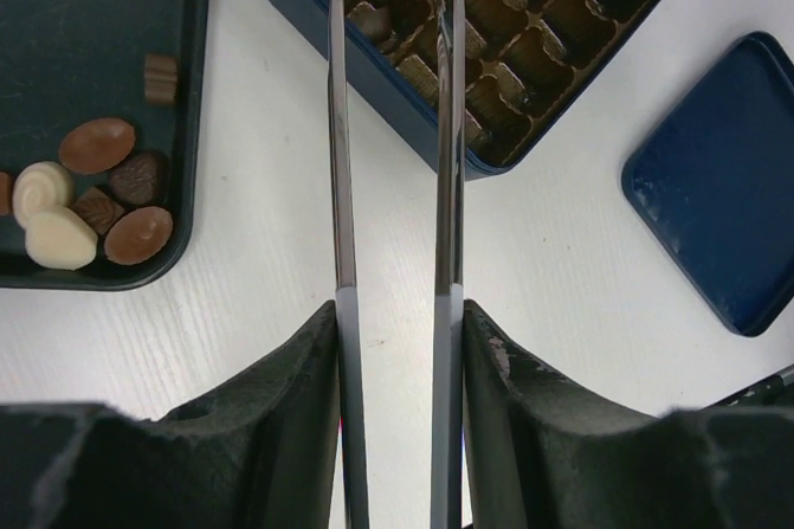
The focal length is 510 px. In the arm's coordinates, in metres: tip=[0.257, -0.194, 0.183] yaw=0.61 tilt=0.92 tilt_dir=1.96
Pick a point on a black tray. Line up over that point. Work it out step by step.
Black tray: pixel (28, 34)
Going straight down, the gripper lands at: (325, 279)
Gap right in the picture ≈ -0.155 m
Gap up in the picture ≈ 0.133 m
Picture right, in the arm's axes = (cos(yaw), sin(yaw)) = (cos(0.61), sin(0.61)) = (0.820, 0.573)
Picture up, in the arm's axes = (-sin(yaw), cos(yaw)) = (-0.573, 0.820)
Move = gap right × picture right + gap up × picture up = -0.155 × (0.820, 0.573) + 0.133 × (-0.573, 0.820) = (-0.203, 0.020) m
New position = tip + move = (0.257, -0.194) + (-0.203, 0.020) = (0.054, -0.174) m
Length of the move = √((-0.203)² + 0.020²) = 0.204 m
Already lined up (within 0.02 m)? 0.204 ≥ 0.02, so no
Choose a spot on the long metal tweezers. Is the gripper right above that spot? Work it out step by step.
Long metal tweezers: pixel (353, 413)
Going straight down, the gripper lands at: (325, 279)
Gap right in the picture ≈ -0.018 m, ignoring height (the point only appears right of the landing spot because of the viewpoint)
Gap up in the picture ≈ -0.022 m
Picture right, in the arm's axes = (cos(yaw), sin(yaw)) = (cos(0.61), sin(0.61)) = (0.820, 0.573)
Picture up, in the arm's axes = (-sin(yaw), cos(yaw)) = (-0.573, 0.820)
Move = gap right × picture right + gap up × picture up = -0.018 × (0.820, 0.573) + (-0.022) × (-0.573, 0.820) = (-0.002, -0.028) m
New position = tip + move = (0.257, -0.194) + (-0.002, -0.028) = (0.255, -0.222) m
Length of the move = √((-0.002)² + (-0.028)²) = 0.028 m
Lined up (within 0.02 m)? 0.028 ≥ 0.02, so no
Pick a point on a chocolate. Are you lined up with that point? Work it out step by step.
Chocolate: pixel (98, 143)
Going straight down, the gripper lands at: (325, 279)
Gap right in the picture ≈ -0.119 m
Gap up in the picture ≈ 0.074 m
Picture right, in the arm's axes = (cos(yaw), sin(yaw)) = (cos(0.61), sin(0.61)) = (0.820, 0.573)
Picture up, in the arm's axes = (-sin(yaw), cos(yaw)) = (-0.573, 0.820)
Move = gap right × picture right + gap up × picture up = -0.119 × (0.820, 0.573) + 0.074 × (-0.573, 0.820) = (-0.140, -0.008) m
New position = tip + move = (0.257, -0.194) + (-0.140, -0.008) = (0.117, -0.202) m
Length of the move = √((-0.140)² + (-0.008)²) = 0.140 m
Lined up (within 0.02 m)? 0.140 ≥ 0.02, so no
